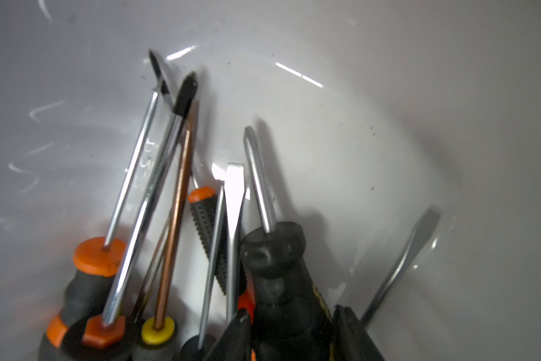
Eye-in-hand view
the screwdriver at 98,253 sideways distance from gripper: left: 8 cm
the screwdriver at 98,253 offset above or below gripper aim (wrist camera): up: 3 cm
